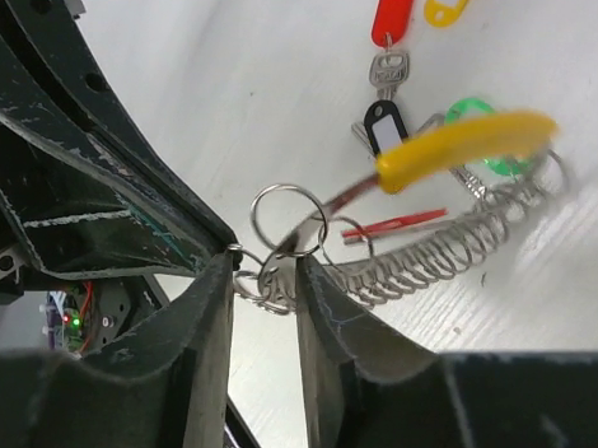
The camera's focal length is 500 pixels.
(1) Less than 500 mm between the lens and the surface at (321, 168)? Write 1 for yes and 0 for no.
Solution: 1
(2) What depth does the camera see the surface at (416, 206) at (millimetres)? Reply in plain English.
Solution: From the lens, the surface at (416, 206) is about 269 mm away.
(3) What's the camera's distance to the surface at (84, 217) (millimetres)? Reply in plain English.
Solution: From where the picture was taken, the surface at (84, 217) is about 168 mm away.
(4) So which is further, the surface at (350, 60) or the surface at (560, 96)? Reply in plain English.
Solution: Looking at the surface at (350, 60) and the surface at (560, 96), the one further back is the surface at (350, 60).
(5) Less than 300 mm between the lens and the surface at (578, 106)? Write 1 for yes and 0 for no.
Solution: 1
